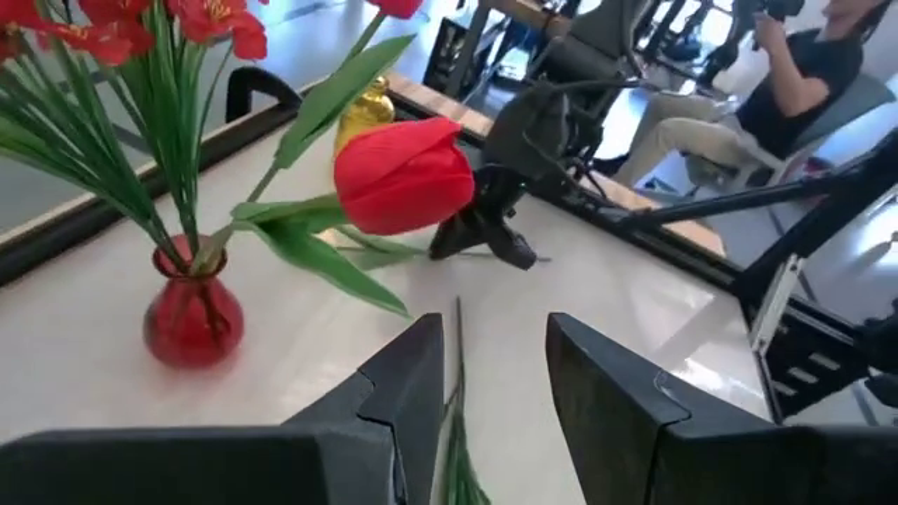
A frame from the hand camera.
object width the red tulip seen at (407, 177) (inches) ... 1.6
